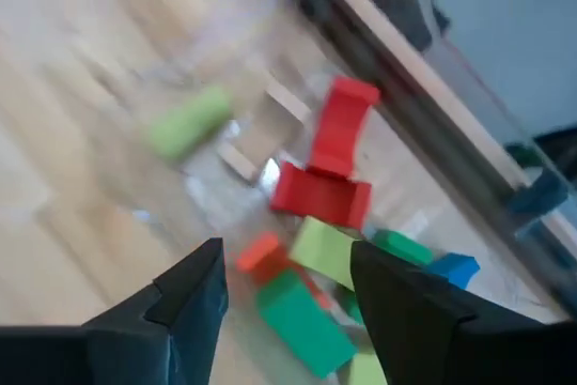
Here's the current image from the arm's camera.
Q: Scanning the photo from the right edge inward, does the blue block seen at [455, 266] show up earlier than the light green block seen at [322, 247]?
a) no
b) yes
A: b)
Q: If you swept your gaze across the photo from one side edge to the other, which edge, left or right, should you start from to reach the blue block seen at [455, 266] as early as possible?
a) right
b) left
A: a)
